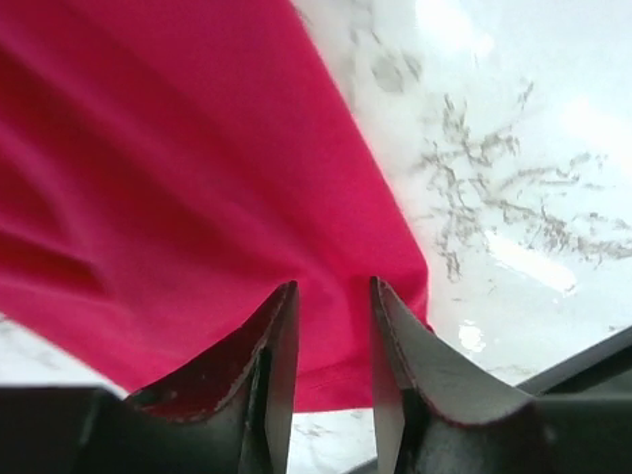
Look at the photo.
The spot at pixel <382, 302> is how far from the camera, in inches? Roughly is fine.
5 in
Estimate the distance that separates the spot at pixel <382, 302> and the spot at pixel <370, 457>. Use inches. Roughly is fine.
11 in
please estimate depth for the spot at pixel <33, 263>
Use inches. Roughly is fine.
8 in
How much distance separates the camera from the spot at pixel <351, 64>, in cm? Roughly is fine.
14 cm
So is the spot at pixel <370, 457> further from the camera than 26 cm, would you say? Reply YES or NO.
YES
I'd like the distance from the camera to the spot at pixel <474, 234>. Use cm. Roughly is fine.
19 cm
